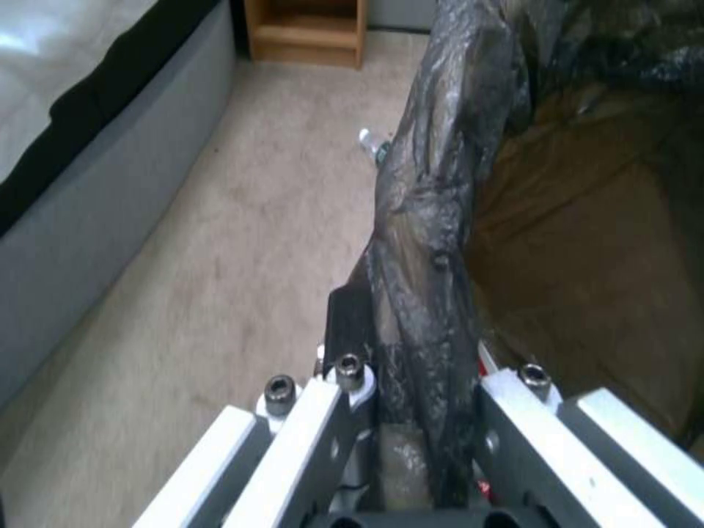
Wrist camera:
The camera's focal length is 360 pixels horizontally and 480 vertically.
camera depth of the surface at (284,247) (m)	0.79
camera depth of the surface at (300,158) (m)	0.97
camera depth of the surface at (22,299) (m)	0.53
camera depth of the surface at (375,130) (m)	1.04
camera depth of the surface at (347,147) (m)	1.00
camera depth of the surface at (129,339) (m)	0.66
